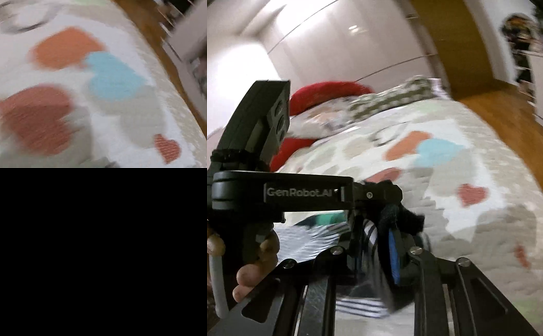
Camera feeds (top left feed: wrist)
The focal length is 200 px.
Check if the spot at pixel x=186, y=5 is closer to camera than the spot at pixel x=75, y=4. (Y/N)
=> N
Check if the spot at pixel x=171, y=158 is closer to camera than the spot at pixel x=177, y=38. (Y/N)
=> Y
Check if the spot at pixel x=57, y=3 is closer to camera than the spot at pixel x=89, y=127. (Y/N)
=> N
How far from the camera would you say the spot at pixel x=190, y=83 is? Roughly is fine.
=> 140 centimetres, roughly.
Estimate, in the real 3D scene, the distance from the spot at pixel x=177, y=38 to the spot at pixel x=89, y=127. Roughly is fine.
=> It's about 157 centimetres.
